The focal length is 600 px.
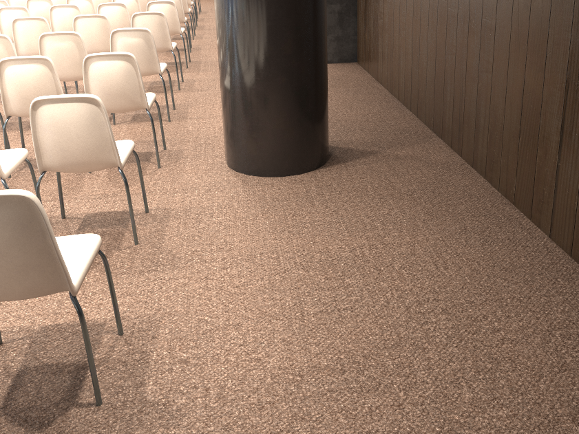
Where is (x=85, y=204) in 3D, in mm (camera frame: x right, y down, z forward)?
(-1324, -85, 3988)

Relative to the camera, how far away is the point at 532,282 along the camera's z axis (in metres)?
2.98

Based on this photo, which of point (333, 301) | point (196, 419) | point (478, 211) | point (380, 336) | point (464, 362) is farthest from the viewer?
point (478, 211)

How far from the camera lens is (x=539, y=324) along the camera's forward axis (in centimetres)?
268

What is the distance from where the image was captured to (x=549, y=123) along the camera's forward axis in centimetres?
318

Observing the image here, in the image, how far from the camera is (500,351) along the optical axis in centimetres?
254

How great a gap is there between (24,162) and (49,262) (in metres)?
2.98

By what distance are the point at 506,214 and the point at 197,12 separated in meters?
11.3

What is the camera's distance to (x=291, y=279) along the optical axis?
3.08 meters

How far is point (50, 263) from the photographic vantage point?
6.90 ft

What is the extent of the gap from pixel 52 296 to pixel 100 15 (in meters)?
4.10

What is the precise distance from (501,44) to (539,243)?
1243 millimetres

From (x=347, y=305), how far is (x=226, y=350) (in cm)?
60

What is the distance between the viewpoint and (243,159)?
14.2 ft

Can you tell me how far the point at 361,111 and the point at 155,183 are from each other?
231cm

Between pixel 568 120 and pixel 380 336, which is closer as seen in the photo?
pixel 380 336

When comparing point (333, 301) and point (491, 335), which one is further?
point (333, 301)

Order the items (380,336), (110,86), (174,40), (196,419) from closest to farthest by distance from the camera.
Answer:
(196,419) → (380,336) → (110,86) → (174,40)

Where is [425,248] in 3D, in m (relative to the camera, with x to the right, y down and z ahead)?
(0.74, 0.17, 3.31)

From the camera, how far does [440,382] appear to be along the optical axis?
2.40m

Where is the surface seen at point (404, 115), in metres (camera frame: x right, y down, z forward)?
(1.07, -0.94, 5.53)

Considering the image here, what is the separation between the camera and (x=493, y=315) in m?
2.76

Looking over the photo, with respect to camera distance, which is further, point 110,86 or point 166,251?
point 110,86
